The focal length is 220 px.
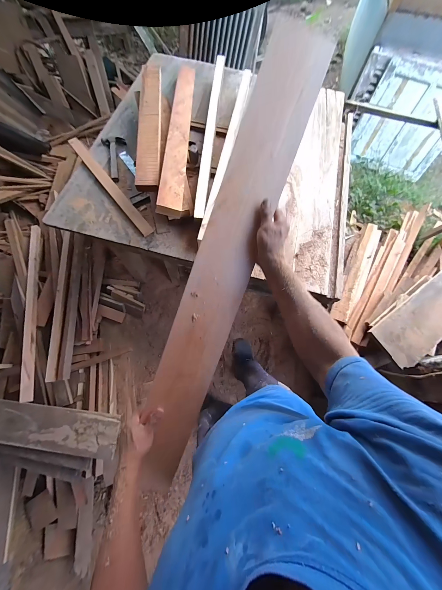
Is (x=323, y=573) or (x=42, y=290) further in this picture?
(x=42, y=290)

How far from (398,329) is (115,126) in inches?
61.76

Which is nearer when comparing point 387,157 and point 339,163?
point 339,163

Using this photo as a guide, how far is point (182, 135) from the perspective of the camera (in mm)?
953

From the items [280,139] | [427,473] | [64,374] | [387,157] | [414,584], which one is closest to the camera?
[414,584]

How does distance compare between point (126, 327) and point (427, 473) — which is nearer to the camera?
point (427, 473)

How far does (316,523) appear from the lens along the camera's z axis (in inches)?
6.31

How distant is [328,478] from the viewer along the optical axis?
188mm

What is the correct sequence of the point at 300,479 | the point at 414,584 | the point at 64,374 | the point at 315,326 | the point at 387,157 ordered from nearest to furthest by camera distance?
the point at 414,584 → the point at 300,479 → the point at 315,326 → the point at 64,374 → the point at 387,157

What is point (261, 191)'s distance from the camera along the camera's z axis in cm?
45.3

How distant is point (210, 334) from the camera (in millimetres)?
484

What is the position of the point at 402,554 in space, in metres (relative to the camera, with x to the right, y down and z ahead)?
(0.111, 0.159, 0.134)

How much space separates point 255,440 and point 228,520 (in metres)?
0.105

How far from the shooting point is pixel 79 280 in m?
1.212

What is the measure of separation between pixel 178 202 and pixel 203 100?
33.96 inches

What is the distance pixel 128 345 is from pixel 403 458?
1.311 m

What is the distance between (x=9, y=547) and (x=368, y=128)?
4.033m

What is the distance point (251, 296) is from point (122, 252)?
720 mm

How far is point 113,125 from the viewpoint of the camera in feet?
3.613

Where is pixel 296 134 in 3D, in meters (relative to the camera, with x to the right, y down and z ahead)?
(0.154, -0.326, 0.442)

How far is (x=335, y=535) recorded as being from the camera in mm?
151

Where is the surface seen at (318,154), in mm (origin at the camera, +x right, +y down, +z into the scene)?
(504, -726, 1124)

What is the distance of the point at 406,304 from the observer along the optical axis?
0.830 metres
